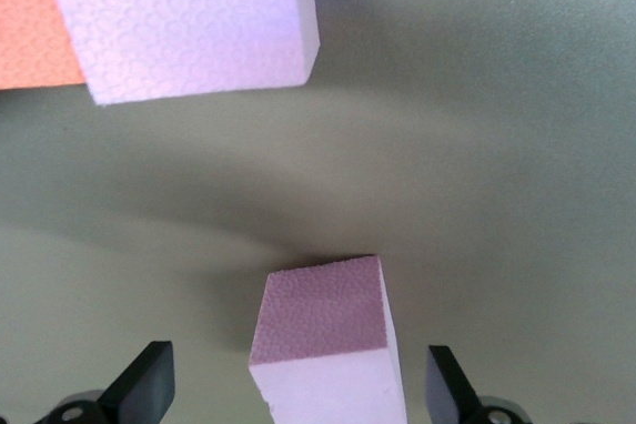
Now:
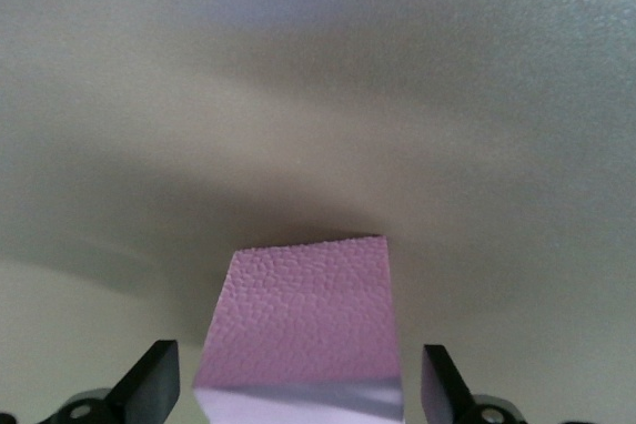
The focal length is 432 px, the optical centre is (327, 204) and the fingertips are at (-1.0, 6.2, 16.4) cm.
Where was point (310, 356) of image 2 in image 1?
[327, 340]
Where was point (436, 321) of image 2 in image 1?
[429, 317]
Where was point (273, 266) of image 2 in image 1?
[298, 282]
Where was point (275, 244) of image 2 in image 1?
[298, 266]
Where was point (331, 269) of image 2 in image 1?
[339, 281]
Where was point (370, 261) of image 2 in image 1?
[367, 274]
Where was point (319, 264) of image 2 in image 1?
[330, 278]
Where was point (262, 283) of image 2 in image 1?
[291, 294]
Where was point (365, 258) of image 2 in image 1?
[364, 271]
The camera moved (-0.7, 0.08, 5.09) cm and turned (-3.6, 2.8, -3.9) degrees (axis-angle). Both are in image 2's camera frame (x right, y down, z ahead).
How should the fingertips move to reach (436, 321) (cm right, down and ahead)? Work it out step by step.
Match in image 1: (429, 317)
Lens distortion: small
Without the rotation = (429, 317) rotated by (3.6, -2.8, 3.9) degrees = (399, 293)
Disparity in x = 399 − 436 = -37 px
Pixels from centre = 399 − 327 = 72 px
Depth = (focal length × move right − pixels from centre × move ahead) / disparity = (432 × (-0.7) − 72 × 5.09) / (-37) = (-302.4 − 366.48) / (-37) = -668.88 / (-37) = 18.1 cm
Right of the camera = (x − centre x) × depth / focal length = (436 − 327) × 18.1 / 432 = 4.6 cm
Down from the camera = (y − centre y) × depth / focal length = (321 − 204) × 18.1 / 432 = 4.9 cm
From the fingertips = (right, down, depth) − fingertips = (4.6, 4.9, 18.1) − (-1.0, 6.2, 16.4) = (5.6, -1.3, 1.7) cm
Would closing now pinch that exact spot? no
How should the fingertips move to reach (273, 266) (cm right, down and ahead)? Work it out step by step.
Match in image 1: (298, 282)
Lens distortion: small
Without the rotation = (298, 282) rotated by (3.6, -2.8, 3.9) degrees = (273, 252)
Disparity in y = 252 − 266 = -14 px
Pixels from centre = 252 − 204 = 48 px
Depth = (focal length × move down − pixels from centre × move ahead) / disparity = (432 × 0.08 − 48 × 5.09) / (-14) = (34.56 − 244.32) / (-14) = -209.76 / (-14) = 15.0 cm
Right of the camera = (x − centre x) × depth / focal length = (273 − 327) × 15.0 / 432 = -1.9 cm
Down from the camera = (y − centre y) × depth / focal length = (266 − 204) × 15.0 / 432 = 2.2 cm
From the fingertips = (right, down, depth) − fingertips = (-1.9, 2.2, 15.0) − (-1.0, 6.2, 16.4) = (-0.9, -4.0, -1.4) cm
Would closing now pinch that exact spot? no
